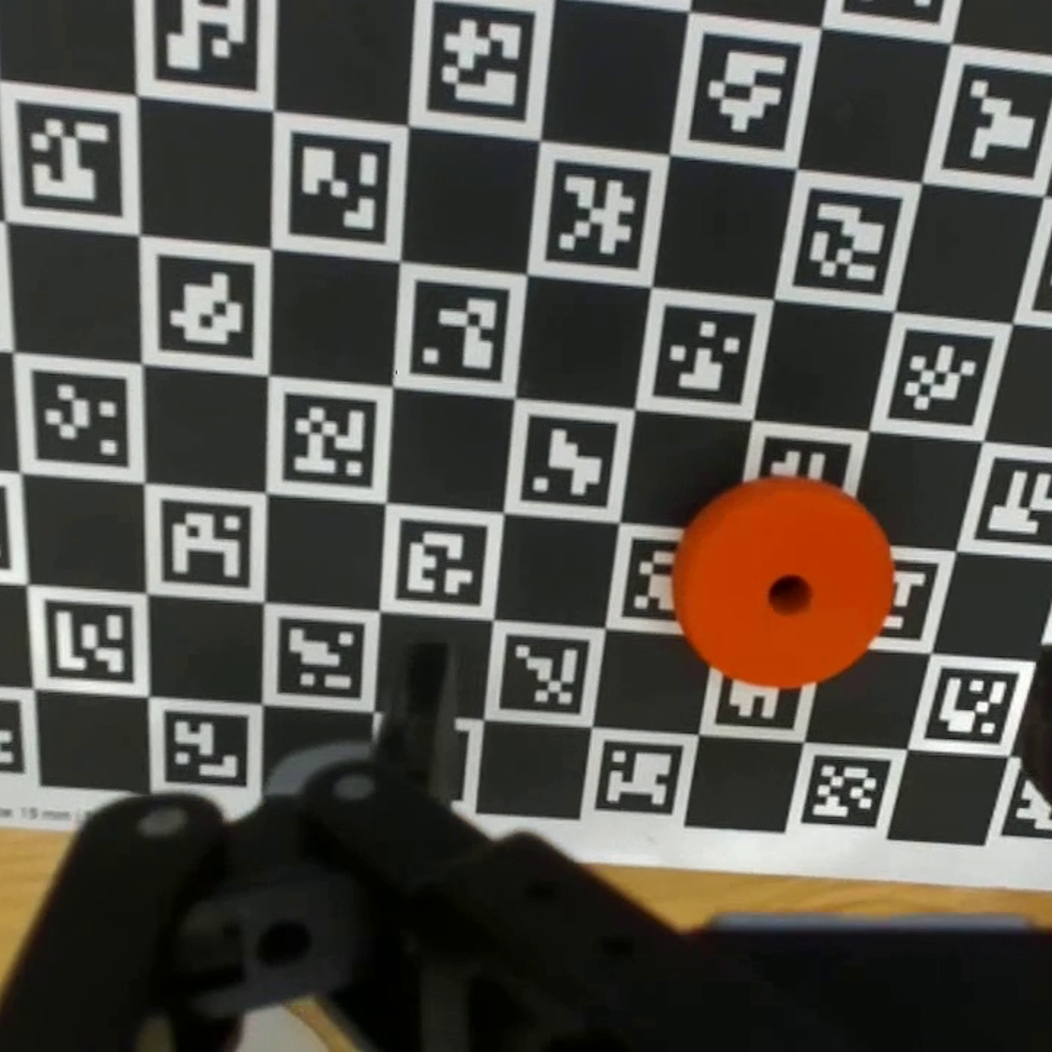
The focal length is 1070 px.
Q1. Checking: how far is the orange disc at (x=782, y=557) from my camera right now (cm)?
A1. The depth is 17.7 centimetres.

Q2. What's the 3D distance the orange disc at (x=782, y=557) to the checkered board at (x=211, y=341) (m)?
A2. Roughly 0.099 metres.

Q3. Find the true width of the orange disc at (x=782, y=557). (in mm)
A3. Looks like 37 millimetres.

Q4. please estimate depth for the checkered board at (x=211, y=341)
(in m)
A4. The depth is 0.171 metres.

